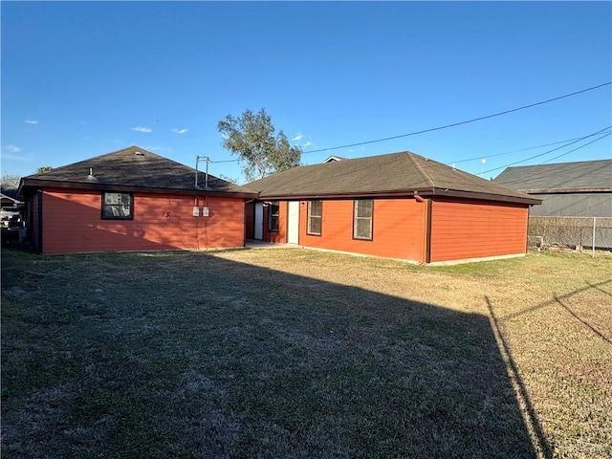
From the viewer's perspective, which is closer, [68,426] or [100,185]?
[68,426]

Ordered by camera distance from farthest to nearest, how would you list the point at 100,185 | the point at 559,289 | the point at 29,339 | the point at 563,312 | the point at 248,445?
the point at 100,185
the point at 559,289
the point at 563,312
the point at 29,339
the point at 248,445

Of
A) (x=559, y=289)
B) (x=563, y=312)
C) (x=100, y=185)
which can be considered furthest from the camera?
(x=100, y=185)

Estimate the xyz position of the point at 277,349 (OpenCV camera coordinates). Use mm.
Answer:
(-285, 1213, 3715)

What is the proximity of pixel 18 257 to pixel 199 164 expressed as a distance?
6222 millimetres

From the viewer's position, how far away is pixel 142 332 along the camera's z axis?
161 inches

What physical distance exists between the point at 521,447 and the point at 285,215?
14280 mm

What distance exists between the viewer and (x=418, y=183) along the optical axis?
10.8 m

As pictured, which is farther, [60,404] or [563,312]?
[563,312]

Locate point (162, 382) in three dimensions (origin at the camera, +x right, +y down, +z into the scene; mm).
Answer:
(-1139, 1215, 2908)

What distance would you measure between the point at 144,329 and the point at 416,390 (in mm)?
3006

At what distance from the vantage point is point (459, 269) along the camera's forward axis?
1007 centimetres

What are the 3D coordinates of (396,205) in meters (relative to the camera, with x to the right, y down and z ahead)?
(2.80, -0.76, 11.41)

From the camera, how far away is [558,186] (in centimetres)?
2000

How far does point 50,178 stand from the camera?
10695 mm

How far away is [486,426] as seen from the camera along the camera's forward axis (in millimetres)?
2463

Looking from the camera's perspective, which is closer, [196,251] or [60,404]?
[60,404]

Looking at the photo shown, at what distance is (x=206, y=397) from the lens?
271cm

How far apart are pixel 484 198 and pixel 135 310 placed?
10.8 metres

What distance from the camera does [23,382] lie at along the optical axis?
2.81 meters

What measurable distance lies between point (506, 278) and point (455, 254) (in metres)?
2.79

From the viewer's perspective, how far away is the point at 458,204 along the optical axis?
37.3 ft

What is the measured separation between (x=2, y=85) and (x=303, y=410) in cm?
1260
